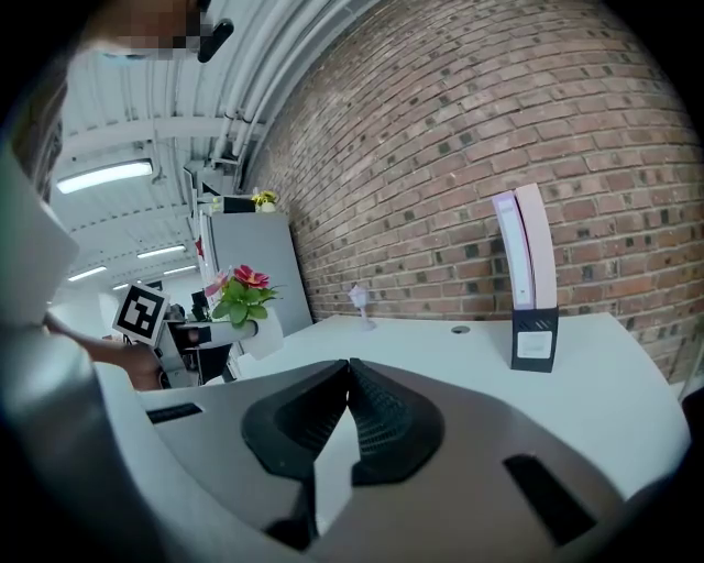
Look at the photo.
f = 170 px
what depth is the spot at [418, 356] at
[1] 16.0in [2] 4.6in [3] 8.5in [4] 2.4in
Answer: [1]
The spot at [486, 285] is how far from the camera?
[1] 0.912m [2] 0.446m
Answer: [2]
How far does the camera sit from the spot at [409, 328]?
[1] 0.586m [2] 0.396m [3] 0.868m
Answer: [1]
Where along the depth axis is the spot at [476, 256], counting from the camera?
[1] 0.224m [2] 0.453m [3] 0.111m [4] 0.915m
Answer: [2]
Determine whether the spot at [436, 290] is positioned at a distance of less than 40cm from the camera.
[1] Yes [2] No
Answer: [2]
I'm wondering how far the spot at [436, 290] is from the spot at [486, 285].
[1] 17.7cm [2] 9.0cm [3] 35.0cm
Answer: [1]
